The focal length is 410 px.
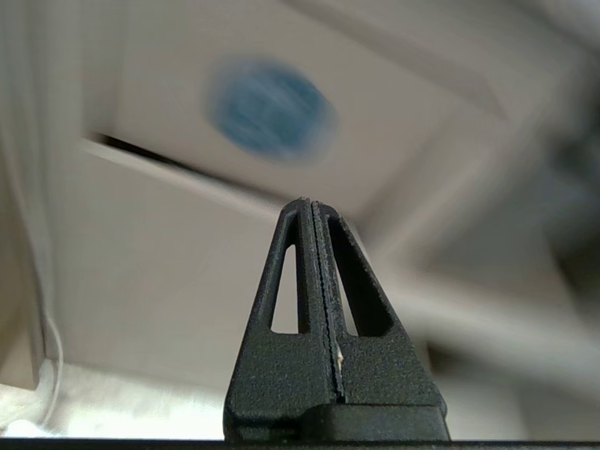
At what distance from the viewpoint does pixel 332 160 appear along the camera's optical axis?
0.384m

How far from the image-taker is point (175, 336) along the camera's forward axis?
2.183 feet

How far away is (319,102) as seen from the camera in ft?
1.099

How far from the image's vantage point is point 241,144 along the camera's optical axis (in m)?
0.374

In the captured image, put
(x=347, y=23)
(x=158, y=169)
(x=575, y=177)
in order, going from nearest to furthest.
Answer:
(x=347, y=23)
(x=158, y=169)
(x=575, y=177)

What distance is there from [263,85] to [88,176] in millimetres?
209

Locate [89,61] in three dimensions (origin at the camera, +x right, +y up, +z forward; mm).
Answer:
(-165, 127, 305)

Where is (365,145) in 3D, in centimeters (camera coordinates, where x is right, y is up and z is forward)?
(5.8, 7.1, 36.7)

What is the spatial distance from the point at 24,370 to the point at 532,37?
2.666ft

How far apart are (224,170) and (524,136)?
26.4 cm

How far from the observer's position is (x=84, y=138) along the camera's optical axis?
361 mm

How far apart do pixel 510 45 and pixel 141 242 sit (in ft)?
1.356

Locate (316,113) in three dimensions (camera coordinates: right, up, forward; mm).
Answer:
(13, 94, 343)

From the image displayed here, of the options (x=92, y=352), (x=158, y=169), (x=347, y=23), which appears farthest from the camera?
(x=92, y=352)

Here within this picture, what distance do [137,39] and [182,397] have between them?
68.5 centimetres

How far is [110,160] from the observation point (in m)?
0.380

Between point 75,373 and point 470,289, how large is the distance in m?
0.702

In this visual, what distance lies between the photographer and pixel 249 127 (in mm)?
359

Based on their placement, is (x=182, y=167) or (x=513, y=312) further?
(x=513, y=312)

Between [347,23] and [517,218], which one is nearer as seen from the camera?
[347,23]

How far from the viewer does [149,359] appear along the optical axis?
2.414 ft

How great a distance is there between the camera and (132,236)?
470 mm
